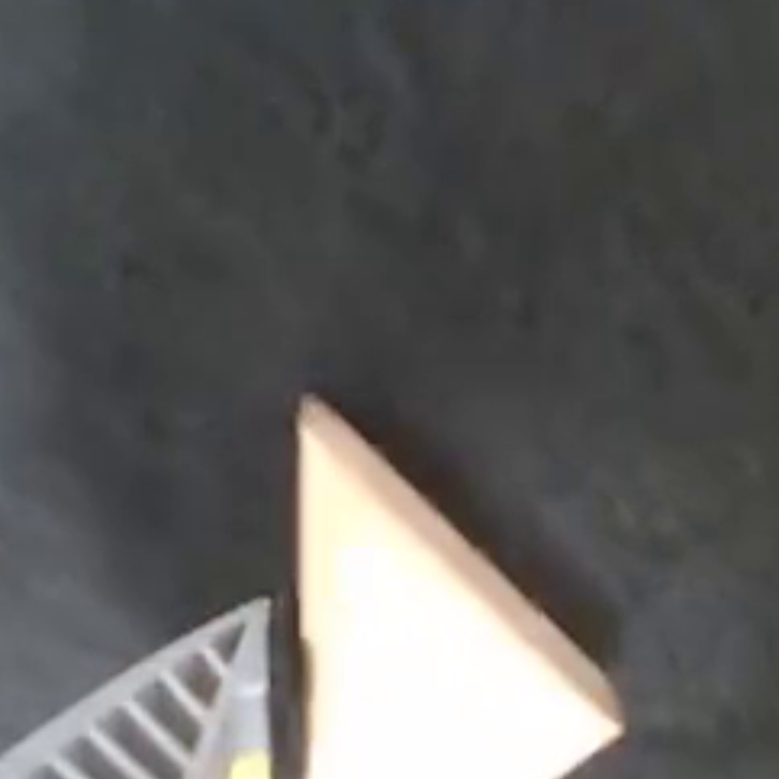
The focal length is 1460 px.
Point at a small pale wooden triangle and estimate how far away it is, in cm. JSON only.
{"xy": [439, 690], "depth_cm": 11.1}
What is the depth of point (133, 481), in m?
0.11
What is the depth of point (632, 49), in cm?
10.0
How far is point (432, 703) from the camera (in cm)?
11.2
